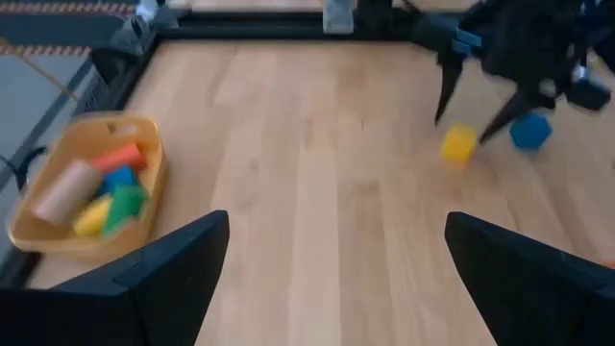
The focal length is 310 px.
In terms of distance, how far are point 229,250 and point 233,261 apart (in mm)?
14

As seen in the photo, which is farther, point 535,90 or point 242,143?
point 242,143

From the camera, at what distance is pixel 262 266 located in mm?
303

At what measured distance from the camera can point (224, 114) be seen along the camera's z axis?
428 mm

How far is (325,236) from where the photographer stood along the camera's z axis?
322 mm

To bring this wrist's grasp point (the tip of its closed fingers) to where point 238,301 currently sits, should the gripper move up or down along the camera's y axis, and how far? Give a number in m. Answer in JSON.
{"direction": "down", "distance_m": 0.096}

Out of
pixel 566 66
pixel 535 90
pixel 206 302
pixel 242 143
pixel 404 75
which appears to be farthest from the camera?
pixel 404 75

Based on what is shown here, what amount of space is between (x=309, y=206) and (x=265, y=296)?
0.105 m

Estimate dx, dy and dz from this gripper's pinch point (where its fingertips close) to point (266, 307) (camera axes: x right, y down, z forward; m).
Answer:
(-0.049, 0.100, 0.172)

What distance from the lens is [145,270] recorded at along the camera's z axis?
65 mm

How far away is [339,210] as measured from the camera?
0.340 meters

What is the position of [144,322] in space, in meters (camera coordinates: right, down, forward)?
(-0.033, 0.029, 0.062)

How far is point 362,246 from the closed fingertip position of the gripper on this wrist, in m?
0.217

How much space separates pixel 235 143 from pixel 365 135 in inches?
6.58

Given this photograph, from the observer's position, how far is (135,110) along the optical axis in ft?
1.430

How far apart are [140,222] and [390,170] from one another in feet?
0.894

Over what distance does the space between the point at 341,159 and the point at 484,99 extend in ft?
0.781

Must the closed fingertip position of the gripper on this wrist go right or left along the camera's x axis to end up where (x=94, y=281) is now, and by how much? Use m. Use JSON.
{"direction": "left", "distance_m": 0.053}

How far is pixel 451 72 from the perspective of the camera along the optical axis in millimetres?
322

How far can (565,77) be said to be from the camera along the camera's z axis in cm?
28.2

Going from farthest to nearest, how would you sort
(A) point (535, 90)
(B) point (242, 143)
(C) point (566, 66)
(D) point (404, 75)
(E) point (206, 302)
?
(D) point (404, 75)
(B) point (242, 143)
(A) point (535, 90)
(C) point (566, 66)
(E) point (206, 302)

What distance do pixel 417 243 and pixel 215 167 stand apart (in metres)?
0.244

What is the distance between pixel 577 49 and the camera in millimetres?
273

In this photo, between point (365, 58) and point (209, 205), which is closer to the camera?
point (209, 205)

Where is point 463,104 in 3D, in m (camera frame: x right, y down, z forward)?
(0.217, -0.102, 0.437)

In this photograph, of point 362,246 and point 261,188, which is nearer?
point 362,246

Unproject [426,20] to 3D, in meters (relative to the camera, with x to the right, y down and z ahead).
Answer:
(0.118, -0.158, 0.314)
